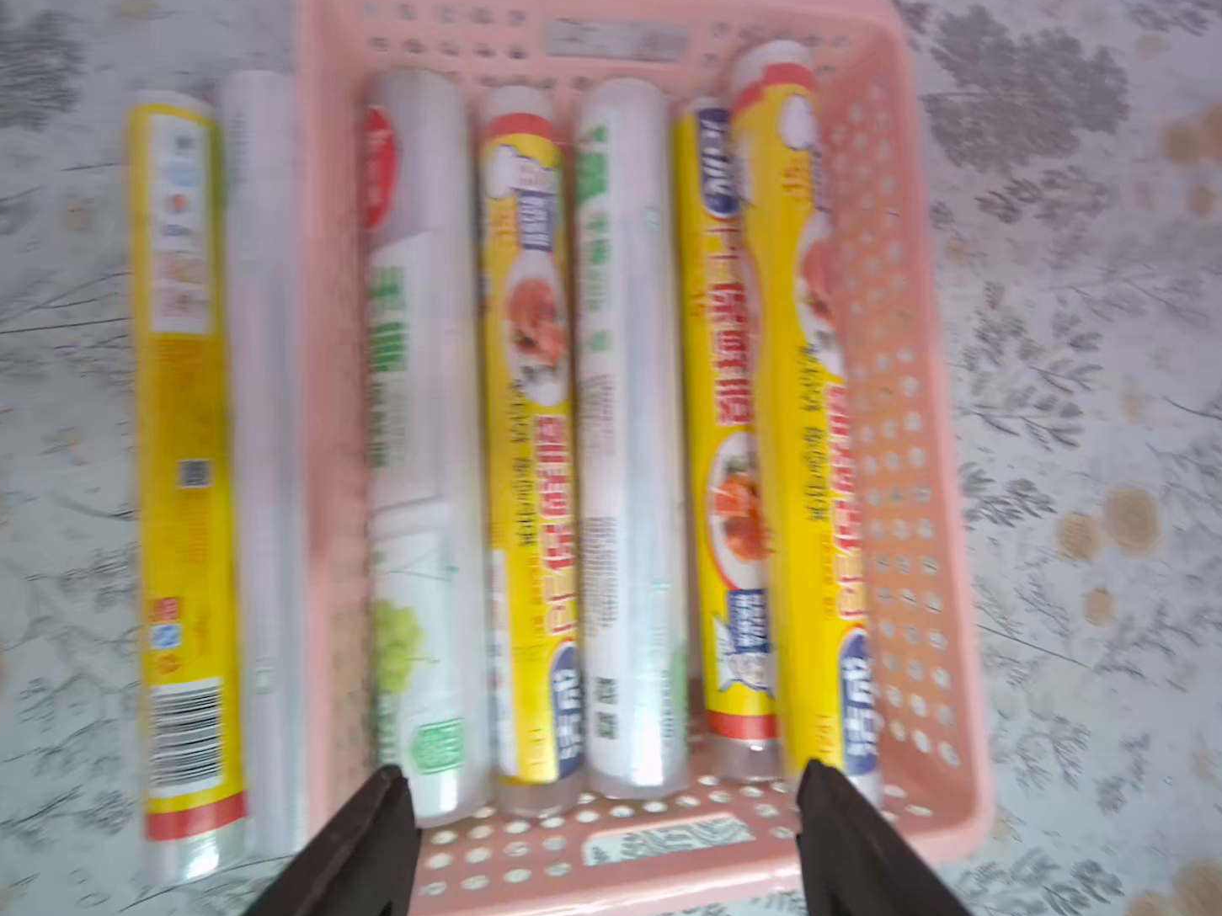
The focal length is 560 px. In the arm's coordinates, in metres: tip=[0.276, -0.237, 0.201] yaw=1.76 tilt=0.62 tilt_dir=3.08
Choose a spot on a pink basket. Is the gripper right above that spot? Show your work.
Pink basket: at (484, 19)
Spot straight below the gripper: (555, 636)
Error right in the image ~ -0.034 m
Error up in the image ~ 0.244 m
Image right, in the arm's axes = (cos(yaw), sin(yaw)) = (cos(1.76), sin(1.76)) = (-0.188, 0.982)
Image up, in the arm's axes = (-sin(yaw), cos(yaw)) = (-0.982, -0.188)
Move = error right * image right + error up * image up = -0.034 * (-0.188, 0.982) + 0.244 * (-0.982, -0.188) = (-0.233, -0.079) m
Target = tip + move = (0.276, -0.237) + (-0.233, -0.079) = (0.043, -0.316) m
Distance to move = sqrt((-0.233)**2 + (-0.079)**2) = 0.246 m
Lined up (within 0.02 m)? 0.246 >= 0.02, so no
